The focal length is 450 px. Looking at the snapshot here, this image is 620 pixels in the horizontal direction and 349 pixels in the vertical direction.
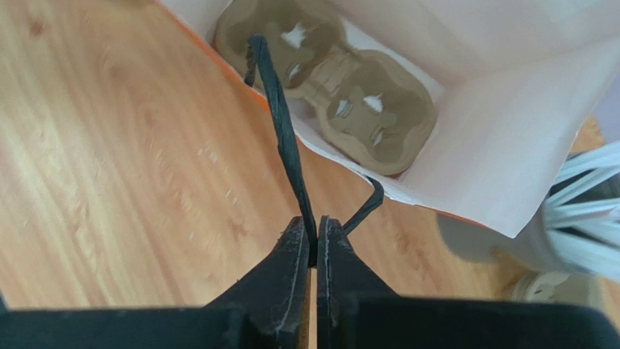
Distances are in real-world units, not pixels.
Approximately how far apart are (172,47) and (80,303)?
255mm

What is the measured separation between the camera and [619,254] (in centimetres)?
35.9

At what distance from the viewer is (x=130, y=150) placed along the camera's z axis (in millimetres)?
419

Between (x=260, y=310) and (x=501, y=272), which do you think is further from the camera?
(x=501, y=272)

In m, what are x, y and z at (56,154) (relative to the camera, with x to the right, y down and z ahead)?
(-0.229, -0.018, 0.399)

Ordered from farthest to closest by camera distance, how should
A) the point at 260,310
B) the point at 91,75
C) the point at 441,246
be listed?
the point at 441,246 → the point at 91,75 → the point at 260,310

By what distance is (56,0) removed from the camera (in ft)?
1.362

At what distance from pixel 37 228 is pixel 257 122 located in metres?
0.222

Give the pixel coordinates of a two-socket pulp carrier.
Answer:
(333, 86)

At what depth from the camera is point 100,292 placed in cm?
39.7

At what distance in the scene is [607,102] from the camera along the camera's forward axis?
1.892 ft

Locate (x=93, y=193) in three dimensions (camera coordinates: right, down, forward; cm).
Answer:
(-19.7, 1.7, 40.5)

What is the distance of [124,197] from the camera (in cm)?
41.3

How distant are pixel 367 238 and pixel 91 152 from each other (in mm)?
287

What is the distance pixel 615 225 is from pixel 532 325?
1.441 feet

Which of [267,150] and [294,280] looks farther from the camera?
[267,150]

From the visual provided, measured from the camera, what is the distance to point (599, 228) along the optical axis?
0.392 m

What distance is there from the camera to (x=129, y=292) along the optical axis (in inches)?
15.89
